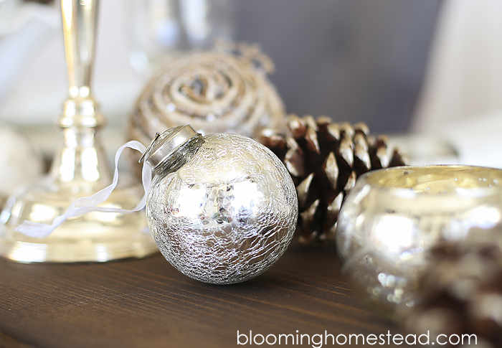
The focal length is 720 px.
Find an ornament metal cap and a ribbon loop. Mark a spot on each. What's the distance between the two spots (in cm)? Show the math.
Ornament metal cap: at (167, 144), depth ≈ 35.2 cm
Ribbon loop: at (91, 201), depth ≈ 38.6 cm
Difference across the image ≈ 5.4 cm
Depth difference = 38.6 − 35.2 = 3.4 cm
Straight-line distance = √(difference across the image² + depth difference²) = √(5.4² + 3.4²) = 6.4 cm
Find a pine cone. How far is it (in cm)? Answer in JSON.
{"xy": [326, 166], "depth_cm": 39.4}
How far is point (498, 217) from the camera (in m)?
0.30
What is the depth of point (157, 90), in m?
0.51
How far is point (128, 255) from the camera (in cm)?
41.8
